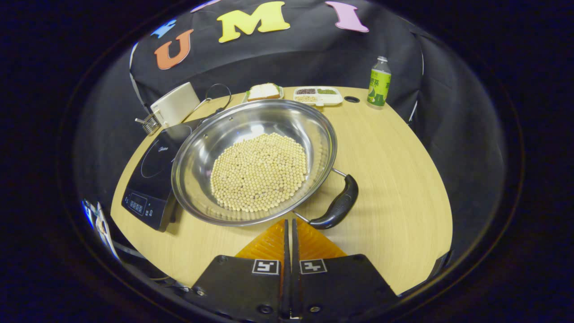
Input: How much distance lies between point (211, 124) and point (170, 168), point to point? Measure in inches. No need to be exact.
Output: 6
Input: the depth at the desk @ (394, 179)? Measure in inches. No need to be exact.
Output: 8
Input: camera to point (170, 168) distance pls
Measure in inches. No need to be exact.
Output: 9
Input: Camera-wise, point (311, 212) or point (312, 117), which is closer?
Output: point (311, 212)
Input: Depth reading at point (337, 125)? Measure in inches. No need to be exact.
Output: 13
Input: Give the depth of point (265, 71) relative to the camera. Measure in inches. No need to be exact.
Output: 23
